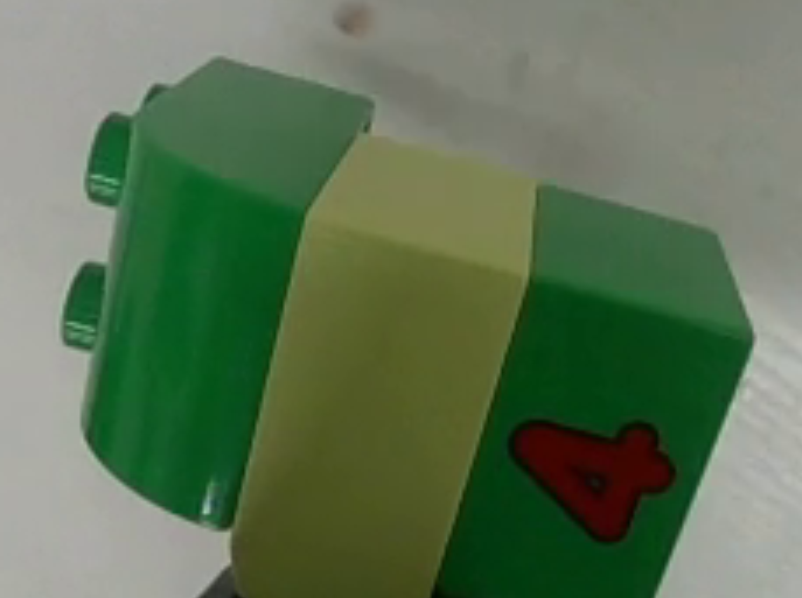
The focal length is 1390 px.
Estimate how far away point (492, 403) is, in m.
0.118
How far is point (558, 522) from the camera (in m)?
0.122
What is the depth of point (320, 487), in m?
0.123
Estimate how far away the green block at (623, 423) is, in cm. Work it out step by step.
Real span ≈ 1.9 cm
Opposite edges: (499, 391), (712, 447)
Span in pixels = √((712 - 499)² + (447 - 391)²) = 220 px
Distance = focal length × real span / span in pixels = 1390 × 1.9 / 220 = 12.0 cm
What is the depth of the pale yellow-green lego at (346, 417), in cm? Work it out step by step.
Real span ≈ 1.9 cm
Opposite edges: (263, 394), (475, 454)
Span in pixels = √((475 - 263)² + (454 - 394)²) = 220 px
Distance = focal length × real span / span in pixels = 1390 × 1.9 / 220 = 12.0 cm
